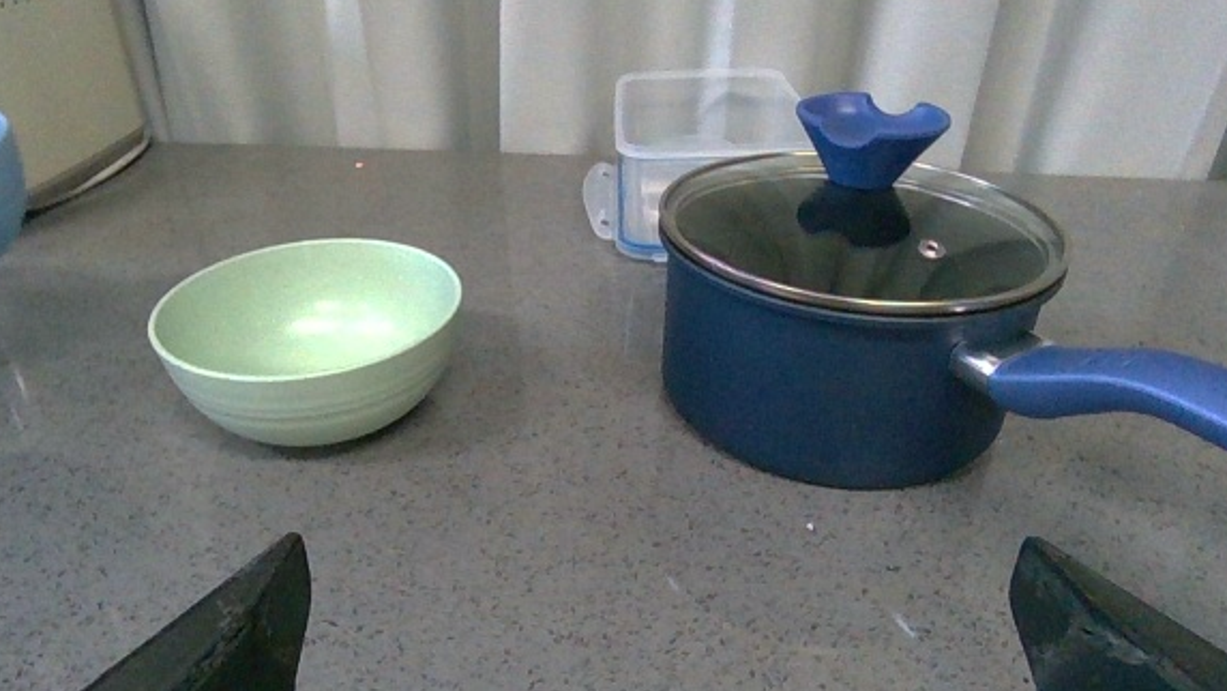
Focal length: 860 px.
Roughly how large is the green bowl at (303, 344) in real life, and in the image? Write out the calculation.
Actual size ~ 12.3 cm
Edges: (151, 342), (451, 342)
Size in pixels = 451 - 151 = 300 px
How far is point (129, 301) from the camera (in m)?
0.504
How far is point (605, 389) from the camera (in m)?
0.419
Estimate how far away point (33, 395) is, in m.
0.415
